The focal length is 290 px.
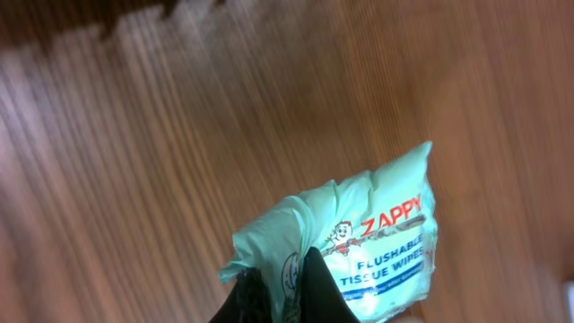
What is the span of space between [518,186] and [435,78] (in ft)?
0.49

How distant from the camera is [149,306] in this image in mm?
199

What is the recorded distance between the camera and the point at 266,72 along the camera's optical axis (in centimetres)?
20.6

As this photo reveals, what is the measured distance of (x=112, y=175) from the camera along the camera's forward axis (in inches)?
7.29

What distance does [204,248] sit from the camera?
0.21 metres

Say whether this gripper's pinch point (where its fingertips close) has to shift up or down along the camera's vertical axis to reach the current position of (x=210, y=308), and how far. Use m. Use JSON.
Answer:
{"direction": "down", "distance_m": 0.073}

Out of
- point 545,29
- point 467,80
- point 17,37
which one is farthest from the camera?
point 545,29

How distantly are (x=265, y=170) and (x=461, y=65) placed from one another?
0.645 feet

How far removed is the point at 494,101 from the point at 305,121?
190 mm

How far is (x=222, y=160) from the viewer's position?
204mm

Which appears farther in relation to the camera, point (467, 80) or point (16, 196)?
point (467, 80)

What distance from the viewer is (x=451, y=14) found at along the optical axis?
24.7cm

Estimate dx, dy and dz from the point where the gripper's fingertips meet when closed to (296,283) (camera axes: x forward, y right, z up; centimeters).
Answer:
(-2.2, 0.3, 0.3)

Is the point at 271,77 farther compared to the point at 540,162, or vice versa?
the point at 540,162

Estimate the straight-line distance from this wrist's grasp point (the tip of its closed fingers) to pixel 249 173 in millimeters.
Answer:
121

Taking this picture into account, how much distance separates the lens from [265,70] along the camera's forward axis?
206 millimetres

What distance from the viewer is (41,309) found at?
0.595ft

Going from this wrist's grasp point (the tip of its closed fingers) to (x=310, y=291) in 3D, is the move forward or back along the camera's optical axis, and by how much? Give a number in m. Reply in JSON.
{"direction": "back", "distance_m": 0.030}

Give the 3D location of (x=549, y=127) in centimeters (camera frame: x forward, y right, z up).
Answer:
(29.3, 26.7, 3.5)

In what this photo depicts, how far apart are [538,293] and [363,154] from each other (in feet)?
0.89

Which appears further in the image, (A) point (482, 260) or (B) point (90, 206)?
(A) point (482, 260)

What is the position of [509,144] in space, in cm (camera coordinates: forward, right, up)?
(28.1, 21.7, 1.8)

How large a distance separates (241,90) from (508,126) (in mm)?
257

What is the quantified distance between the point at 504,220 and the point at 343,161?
0.19 meters

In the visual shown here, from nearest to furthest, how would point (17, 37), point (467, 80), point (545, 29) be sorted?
point (17, 37)
point (467, 80)
point (545, 29)

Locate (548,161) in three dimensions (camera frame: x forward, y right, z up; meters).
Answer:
(0.298, 0.270, 0.000)

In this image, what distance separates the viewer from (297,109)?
0.708 feet
